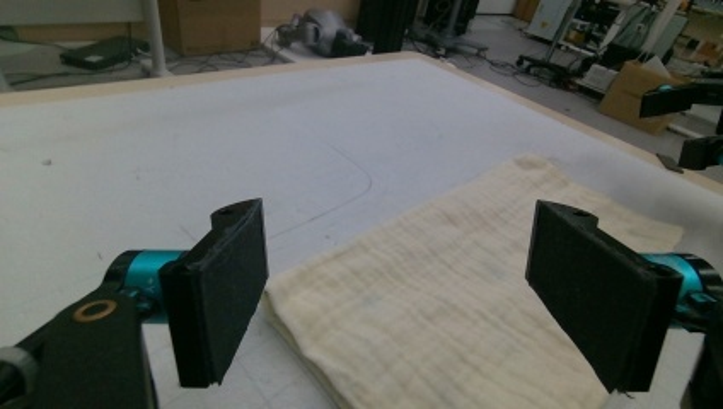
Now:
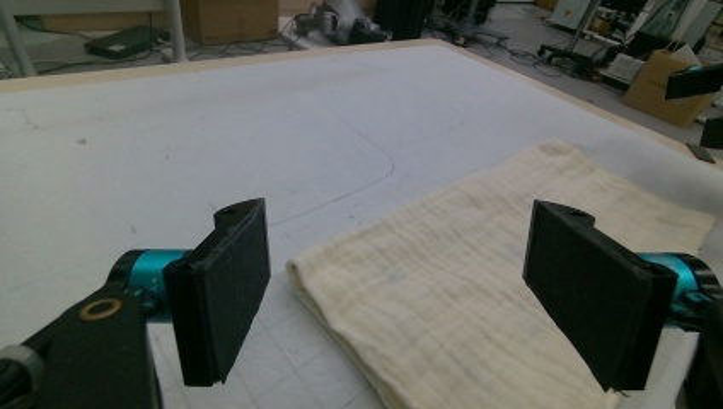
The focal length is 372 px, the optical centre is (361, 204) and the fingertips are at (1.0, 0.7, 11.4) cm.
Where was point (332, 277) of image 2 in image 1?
[305, 302]
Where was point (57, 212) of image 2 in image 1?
[16, 239]
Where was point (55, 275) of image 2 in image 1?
[11, 308]
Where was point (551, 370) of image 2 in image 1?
[526, 392]
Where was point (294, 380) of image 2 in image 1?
out of view
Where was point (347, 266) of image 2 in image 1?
[320, 290]
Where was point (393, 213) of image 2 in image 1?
[368, 233]
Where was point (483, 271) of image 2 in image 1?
[459, 291]
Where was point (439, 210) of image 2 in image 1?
[415, 228]
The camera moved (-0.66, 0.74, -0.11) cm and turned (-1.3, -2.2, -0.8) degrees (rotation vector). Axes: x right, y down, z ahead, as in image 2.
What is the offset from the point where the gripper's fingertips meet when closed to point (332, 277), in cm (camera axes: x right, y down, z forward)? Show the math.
Match in image 1: (305, 302)
Lens distortion: small
With the camera's turn undone = (305, 302) rotated by (1.3, 2.2, 0.8) degrees = (319, 292)
Disparity in y = 292 - 277 = 15 px
Pixels from centre = 292 - 204 = 88 px
Depth = (focal length * move down - pixels from centre * move ahead) / disparity = (372 * 0.74 - 88 * (-0.11)) / 15 = (275.28 - (-9.68)) / 15 = 284.96 / 15 = 19.0 cm
Right of the camera = (x - centre x) * depth / focal length = (332 - 361) * 19.0 / 372 = -1.5 cm
Down from the camera = (y - centre y) * depth / focal length = (277 - 204) * 19.0 / 372 = 3.7 cm
Offset = (right, down, depth) - fingertips = (-1.5, 3.7, 19.0) - (1.0, 0.7, 11.4) = (-2.5, 3.0, 7.6) cm
Is that point where the fingertips would close? no
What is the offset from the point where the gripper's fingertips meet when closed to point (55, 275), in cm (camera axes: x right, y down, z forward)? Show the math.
Match in image 1: (11, 308)
Lens distortion: small
With the camera's turn undone = (11, 308) rotated by (1.3, 2.2, 0.8) degrees = (38, 291)
Disparity in x = 38 - 55 = -17 px
Pixels from centre = 38 - 361 = -323 px
Depth = (focal length * move right - pixels from centre * move ahead) / disparity = (372 * (-0.66) - (-323) * (-0.11)) / (-17) = (-245.52 - 35.53) / (-17) = -281.05 / (-17) = 16.5 cm
Right of the camera: about -13.8 cm
Down from the camera: about 3.2 cm
Offset = (right, down, depth) - fingertips = (-13.8, 3.2, 16.5) - (1.0, 0.7, 11.4) = (-14.8, 2.5, 5.1) cm
Is that point where the fingertips would close? no
